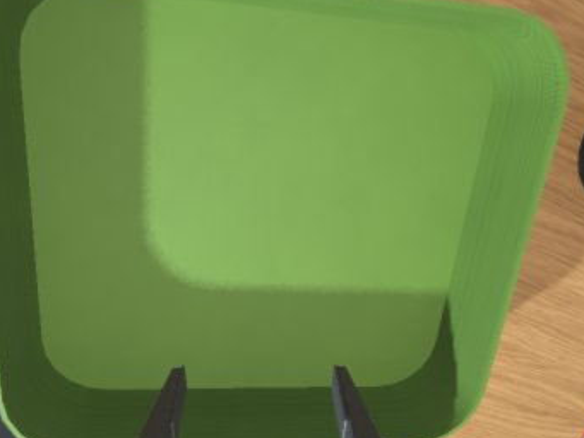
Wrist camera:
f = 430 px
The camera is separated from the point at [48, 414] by 26.6 cm.
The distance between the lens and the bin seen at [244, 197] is 28.6 cm.
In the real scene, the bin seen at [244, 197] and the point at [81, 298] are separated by 13.1 cm, point to point.
